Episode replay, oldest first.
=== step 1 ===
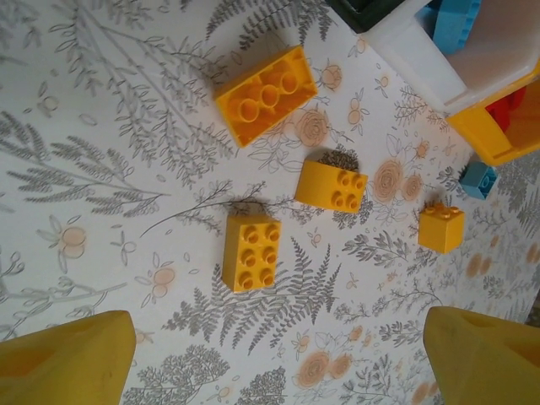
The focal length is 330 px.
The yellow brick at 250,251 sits 0.12 m from the gripper's fingertips.
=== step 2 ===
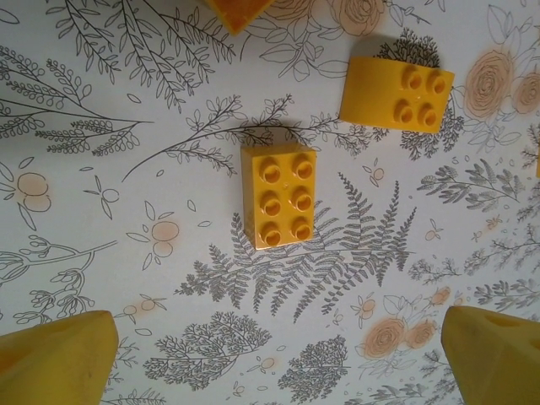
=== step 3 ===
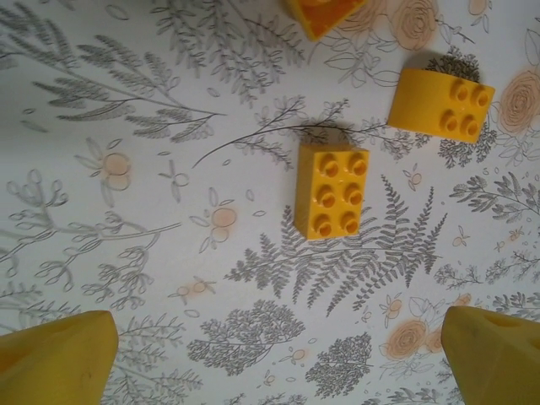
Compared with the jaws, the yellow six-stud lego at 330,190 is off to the right.
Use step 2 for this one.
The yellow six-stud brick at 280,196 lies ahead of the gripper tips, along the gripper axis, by 0.07 m.
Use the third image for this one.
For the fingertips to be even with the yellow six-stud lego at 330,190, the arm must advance 0.08 m.
